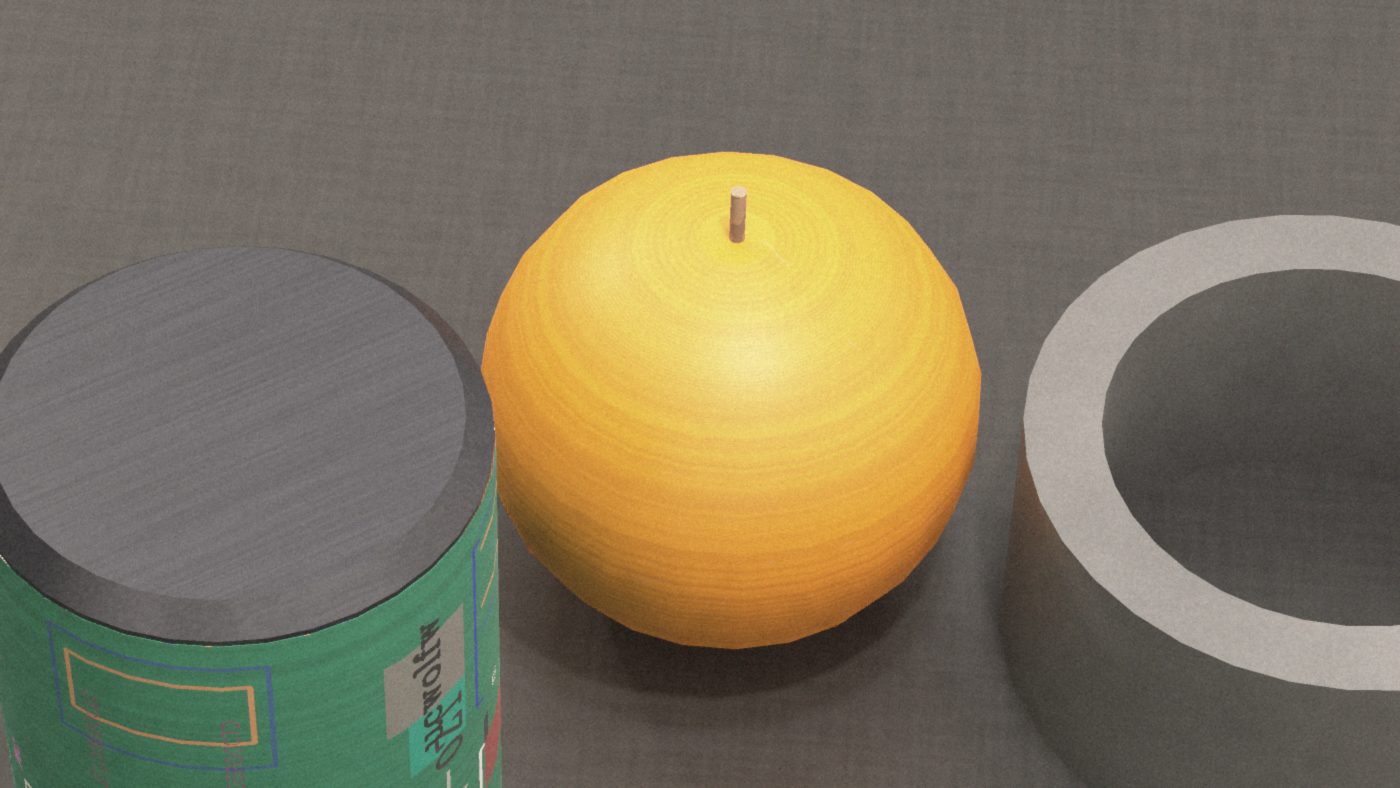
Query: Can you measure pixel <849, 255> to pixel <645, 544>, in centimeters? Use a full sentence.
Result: The Euclidean distance from pixel <849, 255> to pixel <645, 544> measures 5.6 cm.
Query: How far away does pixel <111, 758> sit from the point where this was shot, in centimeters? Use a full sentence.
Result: Looking through the camera, pixel <111, 758> is about 60.0 cm away.
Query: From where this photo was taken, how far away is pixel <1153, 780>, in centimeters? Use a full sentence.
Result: From where the picture was taken, pixel <1153, 780> is about 68.0 cm away.
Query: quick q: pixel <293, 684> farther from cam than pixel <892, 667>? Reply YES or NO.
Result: NO.
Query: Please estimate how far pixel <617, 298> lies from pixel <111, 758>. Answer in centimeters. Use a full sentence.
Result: The segment joining pixel <617, 298> and pixel <111, 758> has a length of 11.7 cm.
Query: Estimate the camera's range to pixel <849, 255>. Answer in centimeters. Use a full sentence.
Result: The z-distance from the camera to pixel <849, 255> is 67.2 cm.
